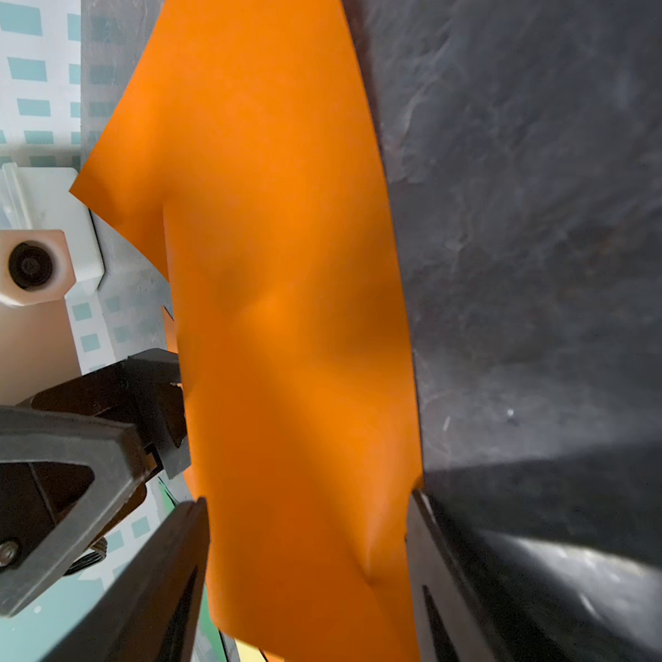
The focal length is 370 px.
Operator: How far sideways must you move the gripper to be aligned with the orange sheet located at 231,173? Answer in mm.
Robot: Around 22 mm left.
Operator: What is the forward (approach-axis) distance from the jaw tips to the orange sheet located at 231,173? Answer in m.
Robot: That'd be 0.056 m.
